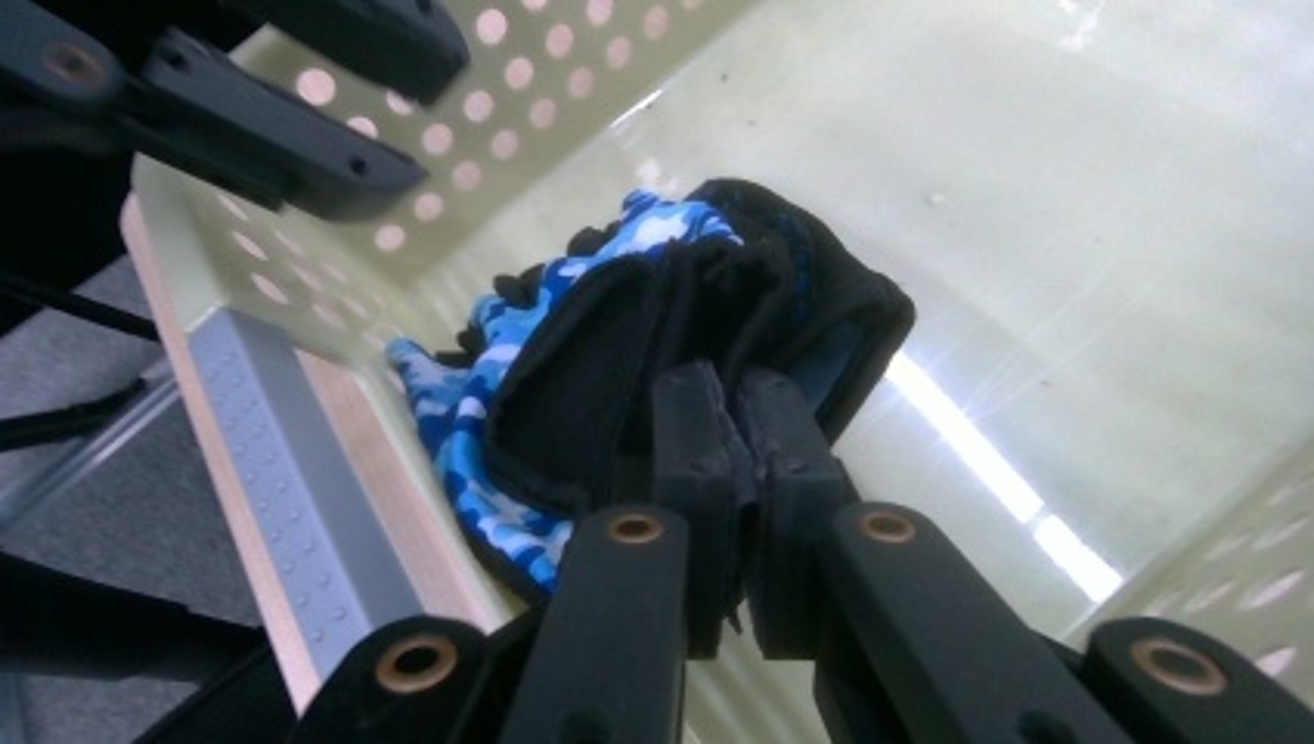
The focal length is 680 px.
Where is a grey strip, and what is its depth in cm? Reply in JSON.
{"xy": [345, 581], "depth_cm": 9.5}
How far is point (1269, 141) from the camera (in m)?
0.163
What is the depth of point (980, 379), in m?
0.161
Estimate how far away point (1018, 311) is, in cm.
16.5
